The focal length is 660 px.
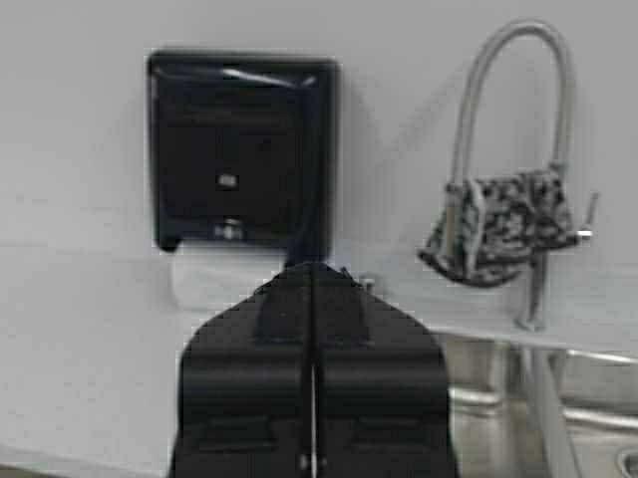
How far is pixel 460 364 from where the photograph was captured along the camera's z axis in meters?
1.097

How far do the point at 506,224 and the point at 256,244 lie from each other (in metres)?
0.379

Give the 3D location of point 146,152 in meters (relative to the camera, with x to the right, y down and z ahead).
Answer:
(-0.322, -0.196, 1.212)

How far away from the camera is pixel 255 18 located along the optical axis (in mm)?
1092

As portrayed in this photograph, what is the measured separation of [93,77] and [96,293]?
15.27 inches

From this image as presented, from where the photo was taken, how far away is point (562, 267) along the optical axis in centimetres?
111.8

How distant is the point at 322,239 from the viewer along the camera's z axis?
3.473 ft

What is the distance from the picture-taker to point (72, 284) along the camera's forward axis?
1.173 m

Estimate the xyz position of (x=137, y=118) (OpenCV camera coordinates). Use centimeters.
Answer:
(-33.3, -25.5, 119.2)

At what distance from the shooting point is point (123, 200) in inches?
49.40

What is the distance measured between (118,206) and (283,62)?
0.473 m

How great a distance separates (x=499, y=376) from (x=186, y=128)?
0.634 m

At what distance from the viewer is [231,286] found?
1.046 metres

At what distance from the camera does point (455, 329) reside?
1093 millimetres

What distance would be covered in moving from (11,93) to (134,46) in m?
0.269

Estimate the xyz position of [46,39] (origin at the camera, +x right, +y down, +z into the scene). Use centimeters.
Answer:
(-49.1, -39.3, 117.7)

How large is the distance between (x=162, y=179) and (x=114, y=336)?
0.829 feet

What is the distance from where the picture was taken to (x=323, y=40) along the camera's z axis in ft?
3.542
